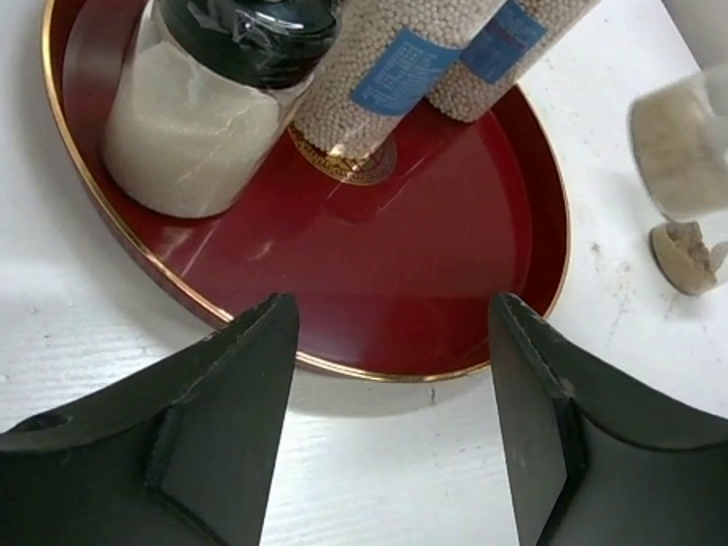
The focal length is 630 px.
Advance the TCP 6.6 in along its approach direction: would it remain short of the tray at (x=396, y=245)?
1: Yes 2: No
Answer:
2
